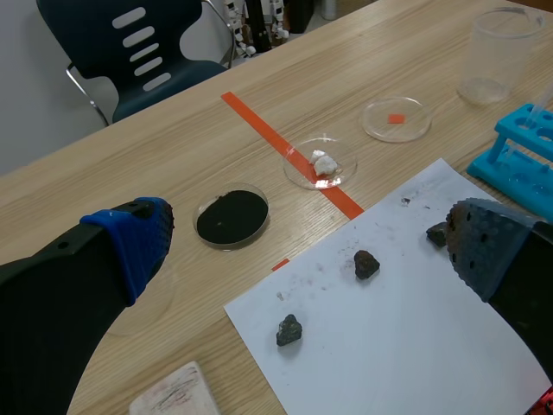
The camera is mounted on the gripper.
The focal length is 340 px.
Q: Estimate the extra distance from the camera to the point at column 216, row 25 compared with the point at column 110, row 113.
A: The point at column 216, row 25 is farther by 442 mm.
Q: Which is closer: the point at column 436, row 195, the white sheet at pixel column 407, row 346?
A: The white sheet at pixel column 407, row 346 is closer.
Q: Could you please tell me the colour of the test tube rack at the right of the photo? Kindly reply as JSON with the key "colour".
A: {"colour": "blue"}
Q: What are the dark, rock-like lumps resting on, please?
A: A sheet of white paper
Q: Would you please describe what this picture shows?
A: A robot's gripper reaches over a wooden table holding dark rock-like lumps on white paper, round clear dishes, a clear plastic cup and a rack, with a chair behind the table.
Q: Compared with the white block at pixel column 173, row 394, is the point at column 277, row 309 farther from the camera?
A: Yes.
